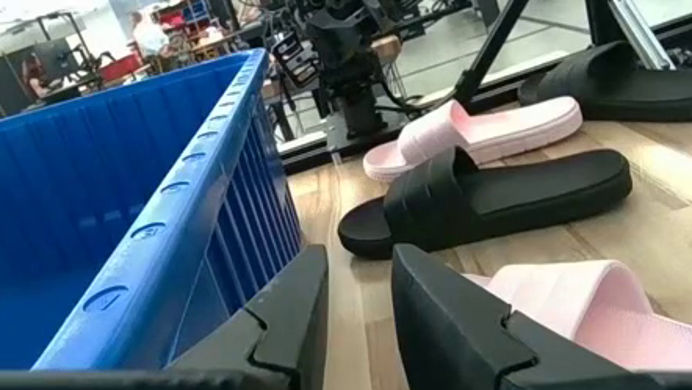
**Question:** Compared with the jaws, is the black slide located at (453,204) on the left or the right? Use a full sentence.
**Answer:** The black slide located at (453,204) is positioned to the gripper's right.

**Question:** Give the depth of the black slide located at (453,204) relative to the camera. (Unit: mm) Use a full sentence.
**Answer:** Relative to the camera, the black slide located at (453,204) sits at a depth of 429 mm.

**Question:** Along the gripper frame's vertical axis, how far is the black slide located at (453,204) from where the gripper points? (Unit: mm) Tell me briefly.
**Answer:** It's 108 mm down in the gripper's frame.

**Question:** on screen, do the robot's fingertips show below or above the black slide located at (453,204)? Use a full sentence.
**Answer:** The robot's fingertips appear below the black slide located at (453,204) in the camera image.

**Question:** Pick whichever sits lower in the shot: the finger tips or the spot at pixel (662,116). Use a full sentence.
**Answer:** In the shot, the finger tips appear lower than the spot at pixel (662,116).

